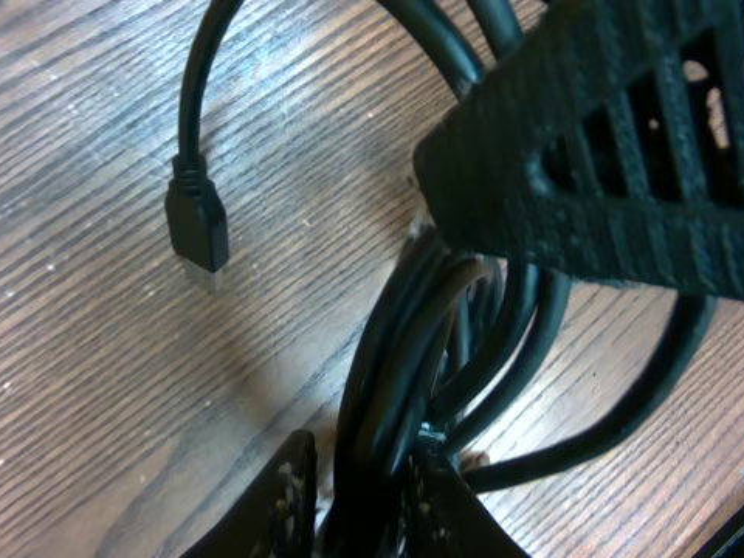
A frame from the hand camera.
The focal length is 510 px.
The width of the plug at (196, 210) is 17 millimetres.
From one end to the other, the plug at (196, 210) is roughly 32 millimetres.
